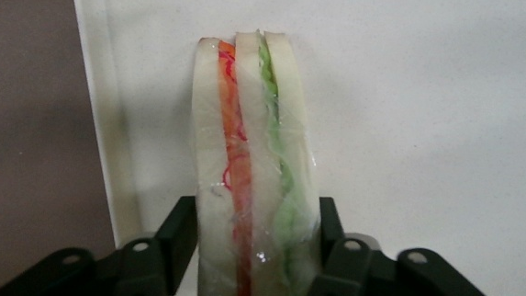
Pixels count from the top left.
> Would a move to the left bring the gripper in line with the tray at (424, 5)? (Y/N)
N
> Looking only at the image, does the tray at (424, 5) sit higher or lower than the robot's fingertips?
higher
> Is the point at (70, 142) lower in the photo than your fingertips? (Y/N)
N
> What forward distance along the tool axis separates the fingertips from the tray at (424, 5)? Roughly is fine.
5 cm
